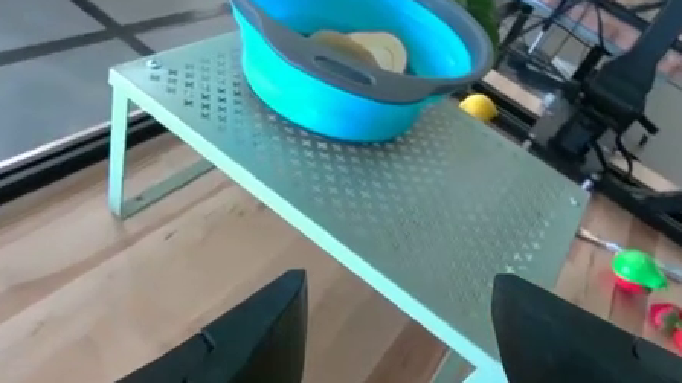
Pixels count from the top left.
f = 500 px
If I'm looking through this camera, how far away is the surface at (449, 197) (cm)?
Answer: About 35.2 centimetres.
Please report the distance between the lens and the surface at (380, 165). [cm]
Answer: About 35.3 centimetres.
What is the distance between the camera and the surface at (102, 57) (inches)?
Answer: About 77.3 inches.
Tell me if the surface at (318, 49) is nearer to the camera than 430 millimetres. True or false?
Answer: True.
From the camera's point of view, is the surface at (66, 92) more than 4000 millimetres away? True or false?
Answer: False.
